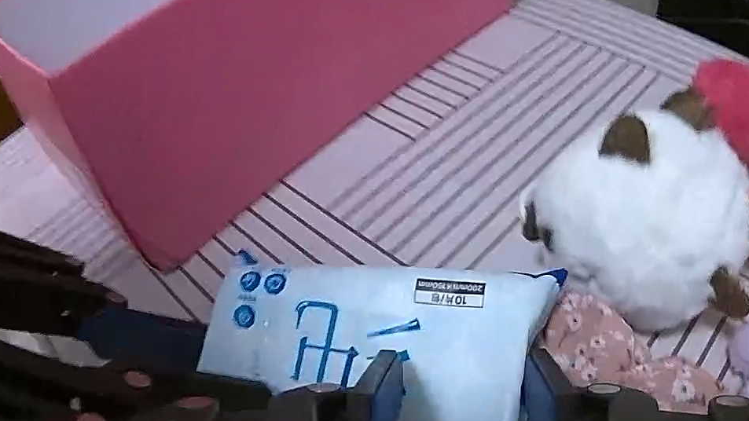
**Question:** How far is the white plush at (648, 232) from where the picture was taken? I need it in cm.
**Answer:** 17.4 centimeters or so.

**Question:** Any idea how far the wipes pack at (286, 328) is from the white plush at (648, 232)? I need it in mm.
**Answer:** That's roughly 114 millimeters.

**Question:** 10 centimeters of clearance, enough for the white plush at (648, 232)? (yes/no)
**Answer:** yes

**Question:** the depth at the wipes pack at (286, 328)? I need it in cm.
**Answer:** Close to 17.0 centimeters.

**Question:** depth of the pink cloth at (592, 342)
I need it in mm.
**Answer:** Close to 165 millimeters.

